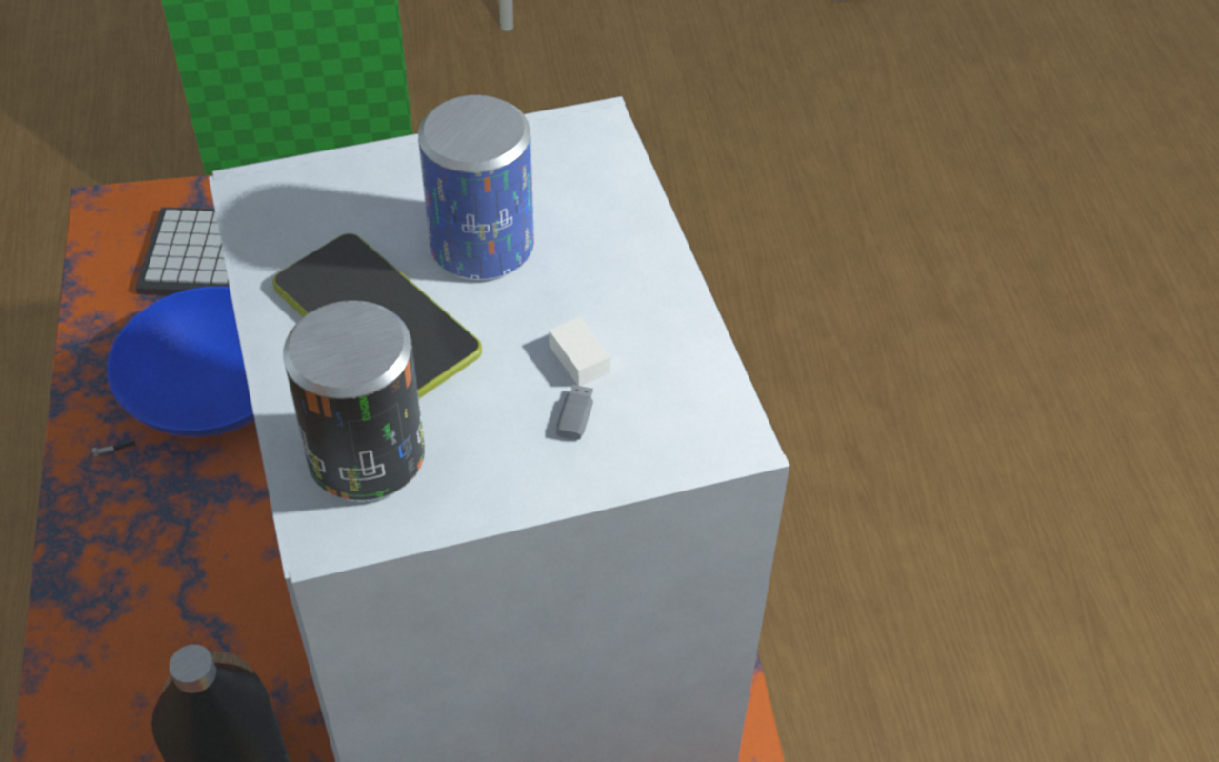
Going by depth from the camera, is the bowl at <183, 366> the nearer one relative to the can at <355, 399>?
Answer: Nope.
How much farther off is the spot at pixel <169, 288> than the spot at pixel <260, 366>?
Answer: 0.71 metres.
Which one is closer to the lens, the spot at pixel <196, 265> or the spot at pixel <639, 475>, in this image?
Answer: The spot at pixel <639, 475>.
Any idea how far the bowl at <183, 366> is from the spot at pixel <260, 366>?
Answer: 0.69 metres.
